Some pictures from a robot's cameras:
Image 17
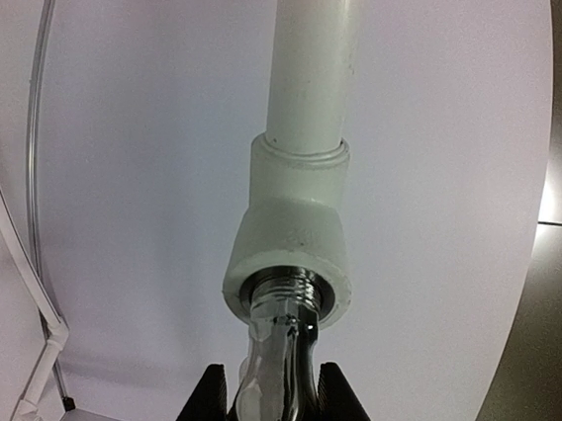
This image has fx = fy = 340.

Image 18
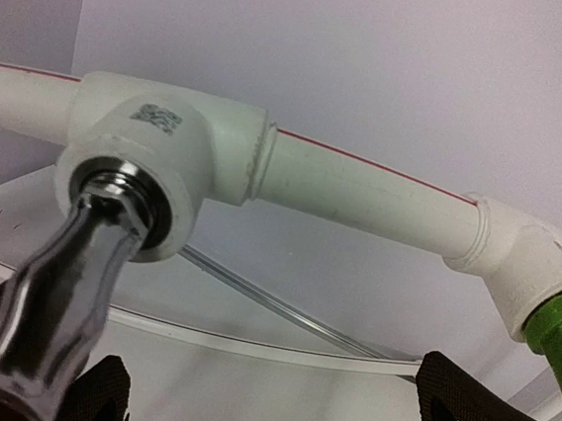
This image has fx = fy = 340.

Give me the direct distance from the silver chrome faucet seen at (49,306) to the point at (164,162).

about 1.5 inches

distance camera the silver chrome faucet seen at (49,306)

about 1.8 inches

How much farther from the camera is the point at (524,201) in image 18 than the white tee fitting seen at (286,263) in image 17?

11.7 inches

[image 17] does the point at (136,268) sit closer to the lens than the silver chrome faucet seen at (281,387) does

no

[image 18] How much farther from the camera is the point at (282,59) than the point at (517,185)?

about 2.7 inches

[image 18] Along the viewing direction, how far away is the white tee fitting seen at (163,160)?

about 2.7 inches

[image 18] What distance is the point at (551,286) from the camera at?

about 3.6 inches

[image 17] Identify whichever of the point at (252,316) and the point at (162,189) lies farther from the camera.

the point at (162,189)

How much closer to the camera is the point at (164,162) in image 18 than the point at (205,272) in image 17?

17.6 inches

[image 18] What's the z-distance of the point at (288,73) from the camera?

about 17.9 inches

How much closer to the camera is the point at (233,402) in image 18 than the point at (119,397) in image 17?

6.4 inches

